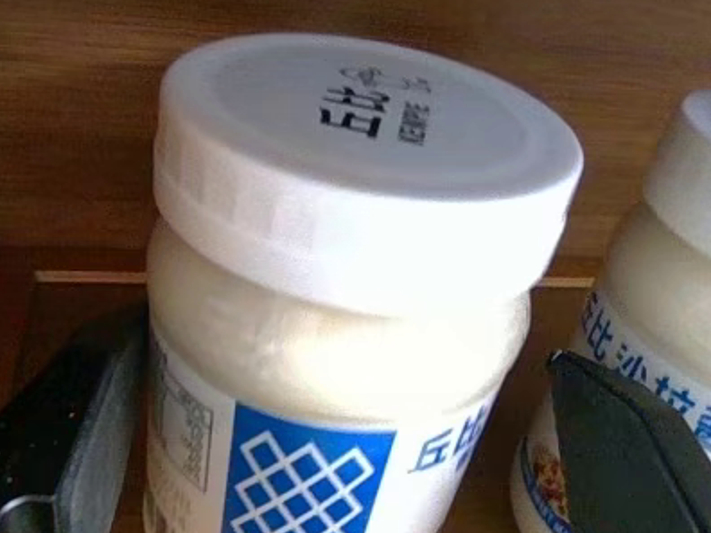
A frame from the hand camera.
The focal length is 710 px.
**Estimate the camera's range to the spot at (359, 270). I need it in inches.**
Estimated at 3.0 in.

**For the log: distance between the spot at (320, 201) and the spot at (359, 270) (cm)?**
The distance is about 0.9 cm.

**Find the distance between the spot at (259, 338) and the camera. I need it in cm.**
I'd estimate 8.5 cm.

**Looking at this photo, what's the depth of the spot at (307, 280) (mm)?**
78 mm, roughly.

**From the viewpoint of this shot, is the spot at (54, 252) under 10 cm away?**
Nope.

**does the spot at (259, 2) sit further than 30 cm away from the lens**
Nope.

